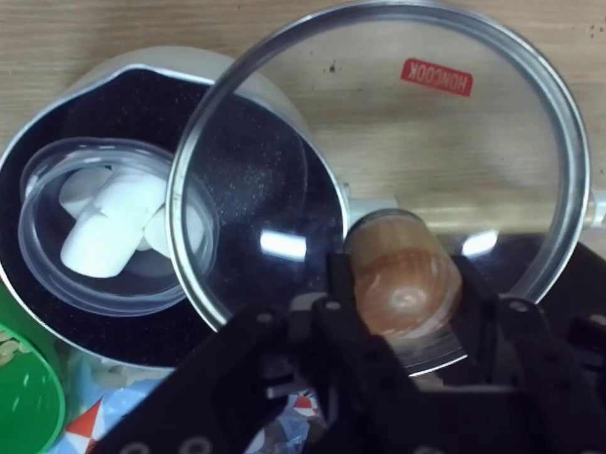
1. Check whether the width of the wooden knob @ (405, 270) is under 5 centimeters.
yes
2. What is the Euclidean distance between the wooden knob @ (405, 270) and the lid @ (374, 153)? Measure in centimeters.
16.9 centimeters
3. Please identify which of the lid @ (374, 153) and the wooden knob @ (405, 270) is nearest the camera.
the wooden knob
